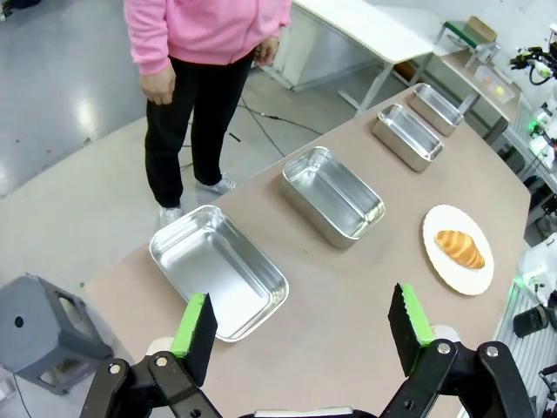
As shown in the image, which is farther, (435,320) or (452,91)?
(452,91)

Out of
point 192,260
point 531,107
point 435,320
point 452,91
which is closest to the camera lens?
point 192,260

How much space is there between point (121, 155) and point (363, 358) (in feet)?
5.176

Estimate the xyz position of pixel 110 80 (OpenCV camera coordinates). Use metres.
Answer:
(-1.158, -0.915, 1.827)

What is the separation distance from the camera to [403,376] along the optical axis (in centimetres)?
45.1

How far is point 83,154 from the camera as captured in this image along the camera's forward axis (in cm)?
149.6

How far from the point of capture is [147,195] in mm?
1481

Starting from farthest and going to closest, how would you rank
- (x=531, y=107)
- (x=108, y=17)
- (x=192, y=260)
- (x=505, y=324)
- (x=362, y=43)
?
(x=108, y=17) > (x=531, y=107) > (x=362, y=43) > (x=505, y=324) > (x=192, y=260)

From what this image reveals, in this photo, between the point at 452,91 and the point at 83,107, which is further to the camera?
the point at 452,91

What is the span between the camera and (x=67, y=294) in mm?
969

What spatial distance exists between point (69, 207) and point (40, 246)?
0.248m

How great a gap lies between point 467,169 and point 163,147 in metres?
1.029

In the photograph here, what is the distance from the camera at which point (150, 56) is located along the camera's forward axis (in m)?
0.642

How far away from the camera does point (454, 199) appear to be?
0.730 m

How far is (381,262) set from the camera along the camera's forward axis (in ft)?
1.851

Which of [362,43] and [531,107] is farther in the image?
[531,107]

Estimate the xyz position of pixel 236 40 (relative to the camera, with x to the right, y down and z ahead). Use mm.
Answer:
(-109, -448, 730)

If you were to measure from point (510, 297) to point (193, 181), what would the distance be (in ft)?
4.879

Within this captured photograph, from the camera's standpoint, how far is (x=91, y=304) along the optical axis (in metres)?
1.134

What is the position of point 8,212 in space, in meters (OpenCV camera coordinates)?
(-1.383, -0.004, 1.191)

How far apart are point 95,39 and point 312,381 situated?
9.224 feet

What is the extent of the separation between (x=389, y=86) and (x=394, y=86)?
0.241 ft

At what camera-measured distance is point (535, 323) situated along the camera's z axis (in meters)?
0.685
